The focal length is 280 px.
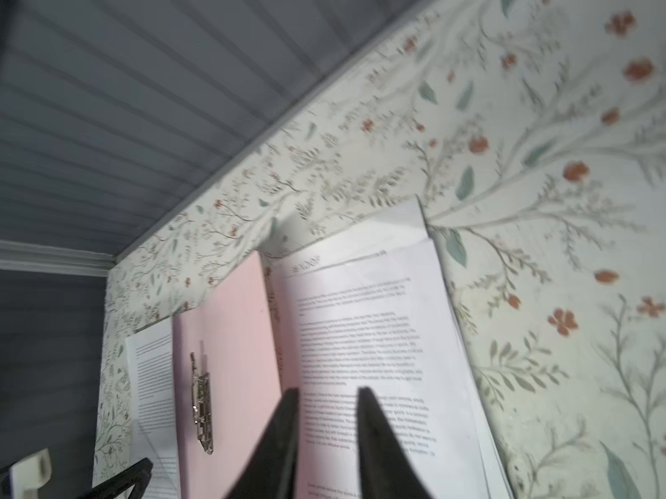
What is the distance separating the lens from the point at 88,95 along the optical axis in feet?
1.19

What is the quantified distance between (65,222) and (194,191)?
301mm

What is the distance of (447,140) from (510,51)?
0.09 meters

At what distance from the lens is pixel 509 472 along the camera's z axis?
211 millimetres

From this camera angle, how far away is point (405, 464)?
64mm

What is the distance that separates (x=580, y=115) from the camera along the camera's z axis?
0.707ft

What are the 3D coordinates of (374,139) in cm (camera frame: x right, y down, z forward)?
(4.7, -12.0, 32.3)

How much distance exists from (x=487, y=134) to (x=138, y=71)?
0.41 m

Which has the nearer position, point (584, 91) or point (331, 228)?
point (584, 91)

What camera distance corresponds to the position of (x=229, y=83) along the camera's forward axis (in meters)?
0.39

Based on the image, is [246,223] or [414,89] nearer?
[414,89]

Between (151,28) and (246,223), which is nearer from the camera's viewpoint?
(151,28)

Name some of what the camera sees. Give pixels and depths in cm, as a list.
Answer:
- files (367, 323): 29.3 cm

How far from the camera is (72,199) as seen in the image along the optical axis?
1.779 feet

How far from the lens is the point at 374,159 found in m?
0.32

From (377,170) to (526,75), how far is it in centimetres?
14.9

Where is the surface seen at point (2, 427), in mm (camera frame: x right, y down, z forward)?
(-671, 339, 565)

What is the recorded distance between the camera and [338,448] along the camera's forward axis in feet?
0.95
